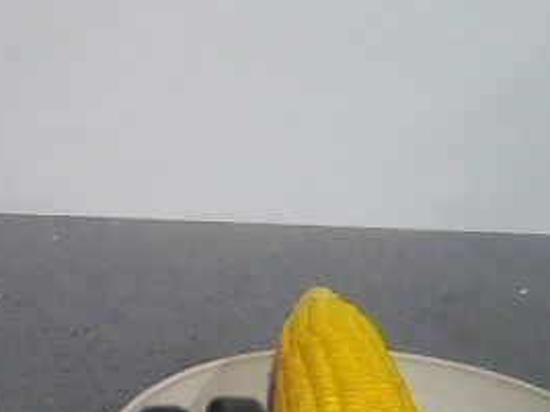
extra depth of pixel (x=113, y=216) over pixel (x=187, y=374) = 0.296 meters
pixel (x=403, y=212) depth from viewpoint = 0.709 meters
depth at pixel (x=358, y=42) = 0.673 meters
